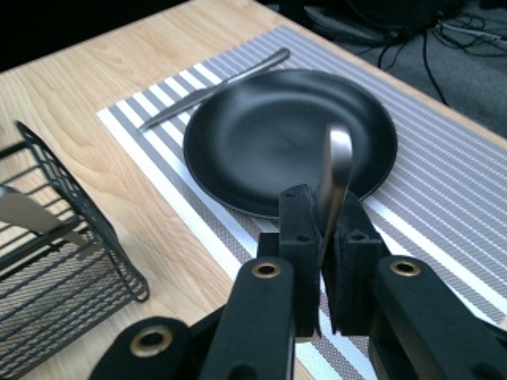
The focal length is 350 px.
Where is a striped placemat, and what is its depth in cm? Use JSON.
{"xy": [474, 212], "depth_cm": 31.6}
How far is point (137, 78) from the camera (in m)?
0.453
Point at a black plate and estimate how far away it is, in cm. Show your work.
Location: (255, 133)
Edges: (188, 164), (388, 117)
Size in the image = √((388 − 188)² + (164 − 117)²) = 205 px
Physical size ≈ 20.7 cm
Depth = focal length × physical size ÷ size in the image = 350 × 20.7 ÷ 205 = 35.3 cm
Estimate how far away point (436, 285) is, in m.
0.065
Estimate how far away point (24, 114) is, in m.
0.415
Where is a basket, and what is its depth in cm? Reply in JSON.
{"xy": [38, 315], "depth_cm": 25.9}
